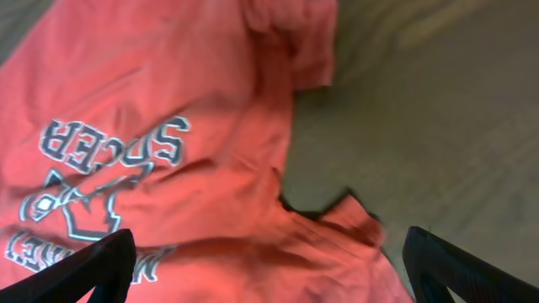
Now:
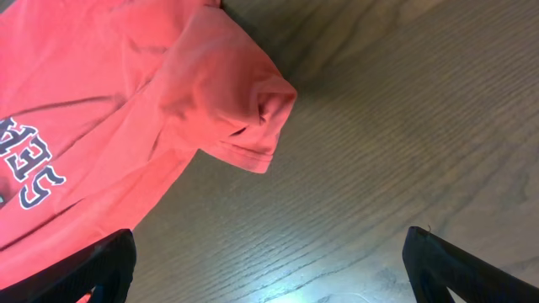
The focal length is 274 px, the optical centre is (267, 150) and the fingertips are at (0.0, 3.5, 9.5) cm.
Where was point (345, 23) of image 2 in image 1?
[344, 53]
